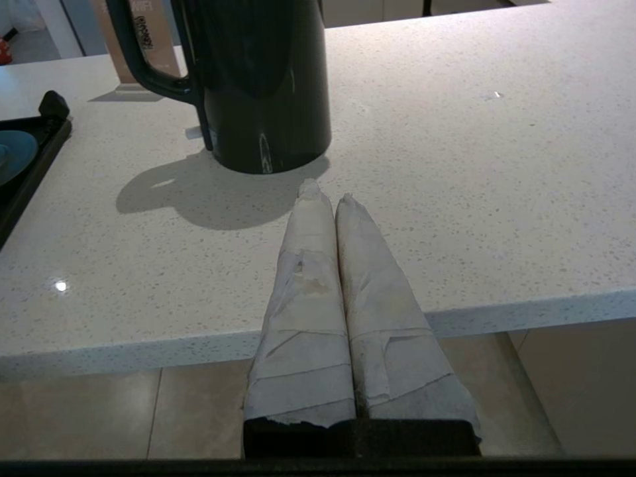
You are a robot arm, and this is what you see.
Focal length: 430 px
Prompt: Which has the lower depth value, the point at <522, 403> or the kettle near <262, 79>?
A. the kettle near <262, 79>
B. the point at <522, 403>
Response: A. the kettle near <262, 79>

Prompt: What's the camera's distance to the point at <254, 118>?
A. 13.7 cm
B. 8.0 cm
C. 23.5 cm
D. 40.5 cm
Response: D. 40.5 cm

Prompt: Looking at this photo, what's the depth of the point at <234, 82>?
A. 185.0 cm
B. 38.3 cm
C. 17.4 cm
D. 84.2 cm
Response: B. 38.3 cm

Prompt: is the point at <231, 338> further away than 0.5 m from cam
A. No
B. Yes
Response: A. No

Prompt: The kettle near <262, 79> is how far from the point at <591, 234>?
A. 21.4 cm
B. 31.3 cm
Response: B. 31.3 cm

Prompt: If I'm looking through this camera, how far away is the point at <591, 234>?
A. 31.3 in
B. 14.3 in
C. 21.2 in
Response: B. 14.3 in

